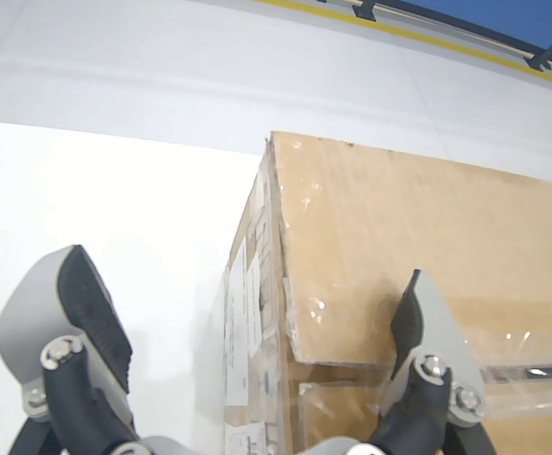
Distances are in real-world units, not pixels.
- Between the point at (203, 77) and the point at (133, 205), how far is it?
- The estimated distance from the point at (203, 77) to the point at (133, 205) is 1.28 m.
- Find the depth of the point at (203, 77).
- The point at (203, 77) sits 1.41 m from the camera.
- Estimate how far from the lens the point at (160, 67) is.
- The camera is separated from the point at (160, 67) by 1.37 m.
